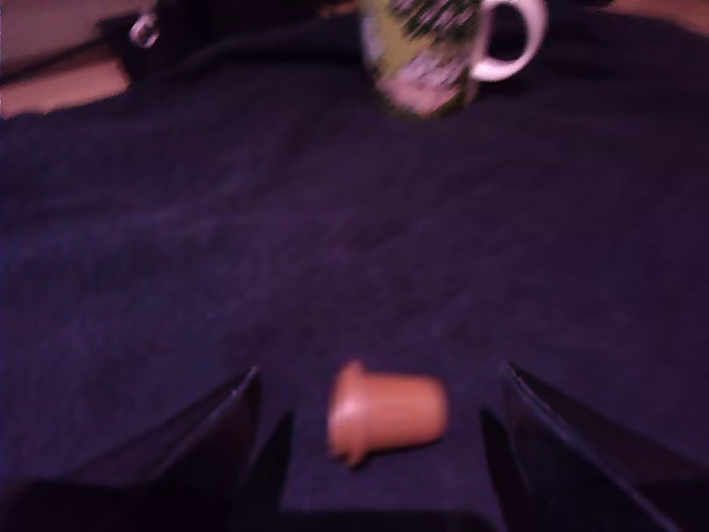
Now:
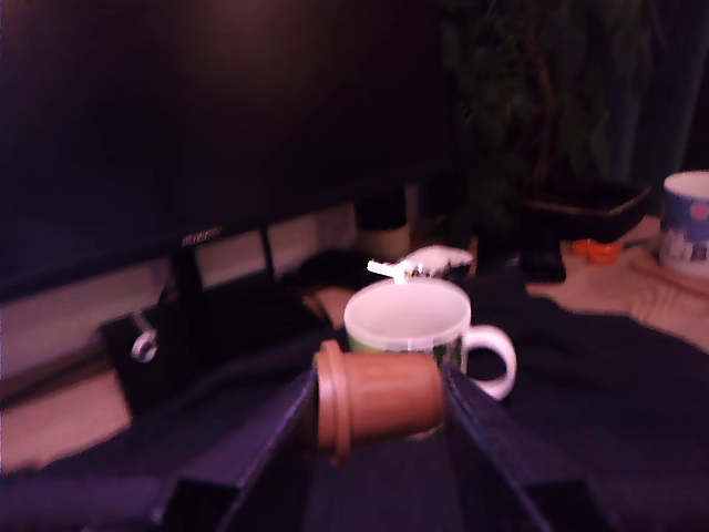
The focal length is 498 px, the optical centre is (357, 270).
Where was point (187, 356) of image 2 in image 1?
[189, 45]
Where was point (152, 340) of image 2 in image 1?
[151, 23]
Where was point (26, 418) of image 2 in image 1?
[29, 90]
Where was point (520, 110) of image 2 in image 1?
out of view
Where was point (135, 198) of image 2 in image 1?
out of view
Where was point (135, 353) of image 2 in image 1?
[134, 34]
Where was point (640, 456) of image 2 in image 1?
[652, 133]
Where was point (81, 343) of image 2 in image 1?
[81, 35]
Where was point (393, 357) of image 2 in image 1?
moved
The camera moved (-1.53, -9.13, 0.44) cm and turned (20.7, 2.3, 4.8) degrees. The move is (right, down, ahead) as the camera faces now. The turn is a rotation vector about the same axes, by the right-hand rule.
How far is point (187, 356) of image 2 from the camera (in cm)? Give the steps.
Match in image 1: (189, 45)
Lens distortion: small
Without the rotation = (189, 45) rotated by (-20.7, -2.3, -4.8) degrees = (172, 251)
Parallax in y = 251 - 356 = -105 px
Pixels from centre = 251 - 270 = -19 px
Depth = (focal length * move down - pixels from centre * move ahead) / parallax = (498 * (-9.13) - (-19) * 0.44) / (-105) = (-4546.74 - (-8.36)) / (-105) = -4538.38 / (-105) = 43.2 cm
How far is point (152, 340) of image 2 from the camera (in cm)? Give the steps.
Match in image 1: (151, 23)
Lens distortion: small
Without the rotation = (151, 23) rotated by (-20.7, -2.3, -4.8) degrees = (137, 235)
Parallax in y = 235 - 340 = -105 px
Pixels from centre = 235 - 270 = -35 px
Depth = (focal length * move down - pixels from centre * move ahead) / parallax = (498 * (-9.13) - (-35) * 0.44) / (-105) = (-4546.74 - (-15.4)) / (-105) = -4531.34 / (-105) = 43.2 cm
